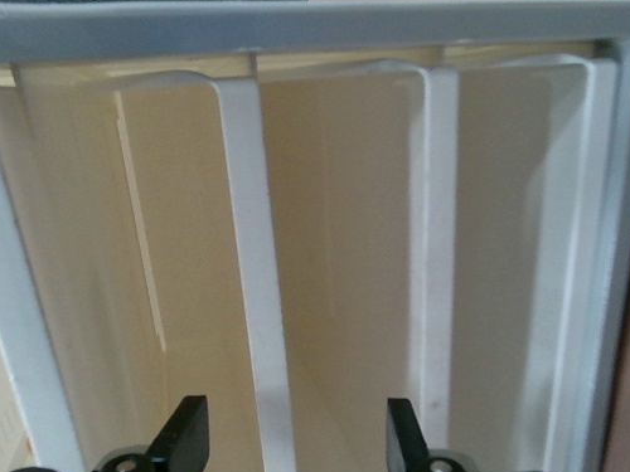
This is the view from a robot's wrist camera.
Please tell me the depth of the spot at pixel x=494, y=408 as seen from the camera. Measure in meters.
=> 0.27
what depth is the spot at pixel x=584, y=171 at
Measure in meters.
=> 0.19
Tell me the distance between the spot at pixel x=444, y=58 and the spot at pixel x=615, y=96. Measure in meters.
=> 0.07
Need depth of the spot at pixel x=175, y=11 from the camera. Measure in meters.
=> 0.12
Which has the lower depth value, the spot at pixel x=573, y=393 or the spot at pixel x=444, y=58?
=> spot at pixel x=444, y=58
The spot at pixel x=615, y=96 — depth, in meters?
=> 0.18
Tell me how far into the scene the spot at pixel x=213, y=443 sits, measured from the camera. Measure in meters.
=> 0.35
